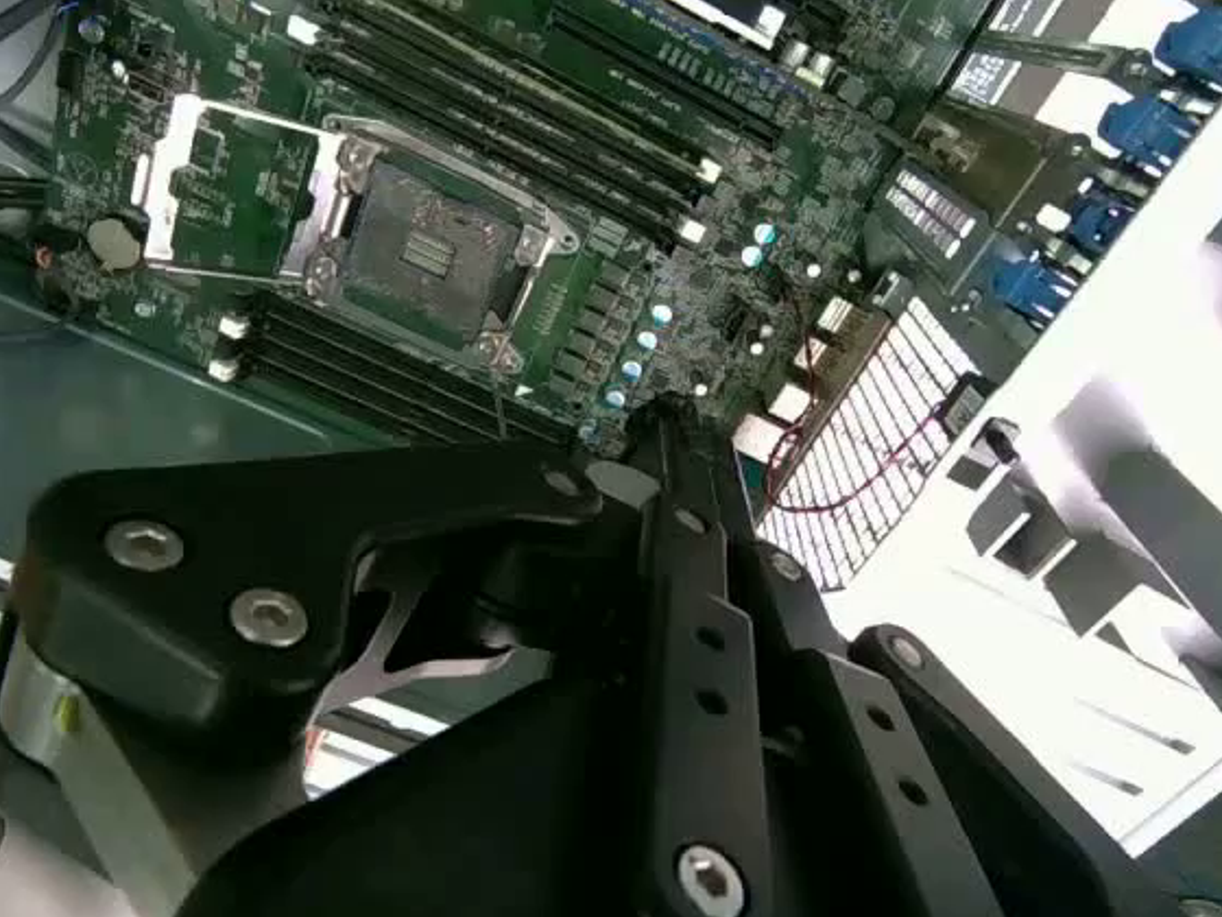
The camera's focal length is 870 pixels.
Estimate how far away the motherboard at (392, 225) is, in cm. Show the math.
Physical size ≈ 32.0 cm
Opposite edges: (42, 225), (860, 225)
Size in the image = 860 − 42 = 818 px
Distance = focal length × physical size / size in the image = 870 × 32.0 / 818 = 34.0 cm
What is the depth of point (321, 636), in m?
0.076
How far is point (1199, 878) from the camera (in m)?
1.830
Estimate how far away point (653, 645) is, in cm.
9.0
